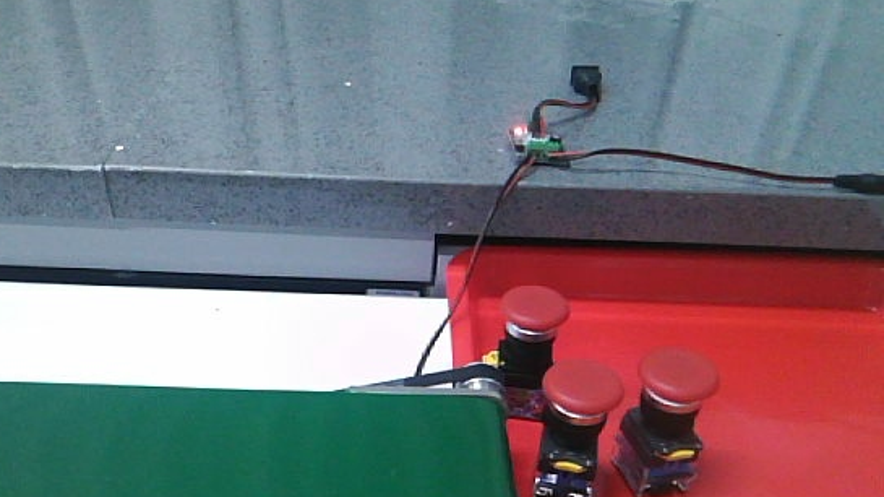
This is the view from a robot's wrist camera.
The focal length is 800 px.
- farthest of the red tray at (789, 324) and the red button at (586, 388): red tray
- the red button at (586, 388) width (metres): 0.037
